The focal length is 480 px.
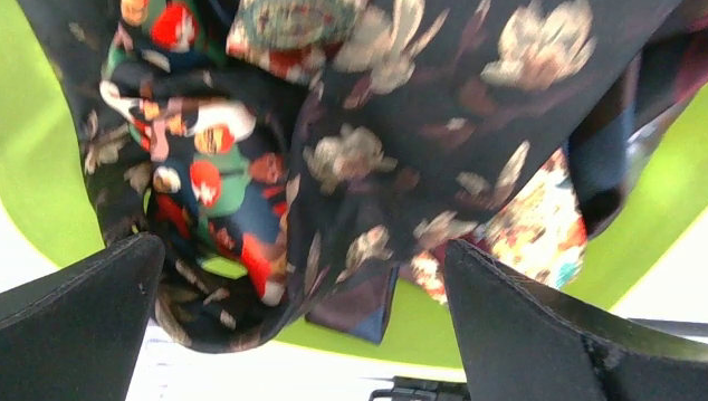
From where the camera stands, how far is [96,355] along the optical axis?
0.105 meters

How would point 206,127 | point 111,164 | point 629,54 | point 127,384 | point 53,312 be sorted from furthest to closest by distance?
point 111,164
point 206,127
point 629,54
point 127,384
point 53,312

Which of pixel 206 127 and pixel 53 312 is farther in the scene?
pixel 206 127

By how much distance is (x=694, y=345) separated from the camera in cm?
7.6

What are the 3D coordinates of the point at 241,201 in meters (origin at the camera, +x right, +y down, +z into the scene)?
(-0.043, 0.000, 0.181)

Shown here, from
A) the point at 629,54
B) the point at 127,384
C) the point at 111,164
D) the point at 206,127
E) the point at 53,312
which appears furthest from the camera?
the point at 111,164

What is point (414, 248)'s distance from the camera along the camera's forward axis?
186 mm

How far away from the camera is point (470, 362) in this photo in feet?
0.416

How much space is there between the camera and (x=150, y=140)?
0.638 ft

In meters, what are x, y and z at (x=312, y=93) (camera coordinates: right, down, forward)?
(-0.013, -0.034, 0.150)

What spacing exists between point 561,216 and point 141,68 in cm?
16.7

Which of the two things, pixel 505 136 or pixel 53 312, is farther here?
pixel 505 136

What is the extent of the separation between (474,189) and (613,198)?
6.4 cm

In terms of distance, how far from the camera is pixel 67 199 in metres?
0.211

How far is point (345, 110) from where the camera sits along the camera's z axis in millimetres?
150

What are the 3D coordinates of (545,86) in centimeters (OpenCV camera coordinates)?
(5.5, -3.3, 14.4)

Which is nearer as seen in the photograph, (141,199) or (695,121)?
(695,121)

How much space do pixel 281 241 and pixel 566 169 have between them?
104mm

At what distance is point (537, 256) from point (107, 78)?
18.0 centimetres

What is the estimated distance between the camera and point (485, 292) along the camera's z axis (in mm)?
115

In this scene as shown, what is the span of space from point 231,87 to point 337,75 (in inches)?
1.94

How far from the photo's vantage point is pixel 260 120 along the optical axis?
0.173 meters

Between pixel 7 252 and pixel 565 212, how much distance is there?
23.9 centimetres
